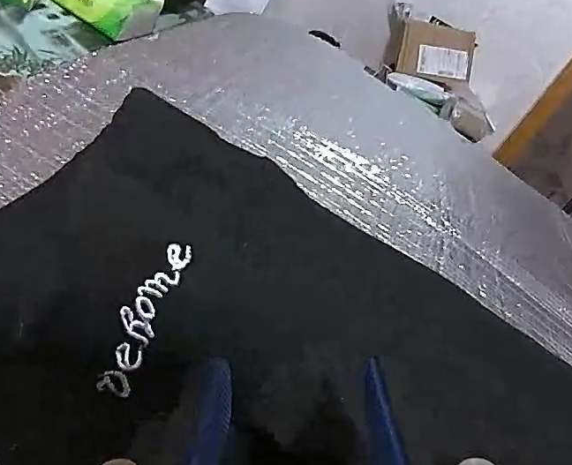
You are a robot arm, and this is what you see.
The point at (156, 447) sits 83mm from the camera.
Depth-wise, the point at (157, 70) exceeds the point at (39, 130) by 109mm.
The camera depth at the point at (462, 191) is 494mm.
The estimated depth of the point at (535, 203) from the camera is 628mm.
The Euclidean distance from the point at (434, 91) to the point at (156, 447) measures 1302mm.
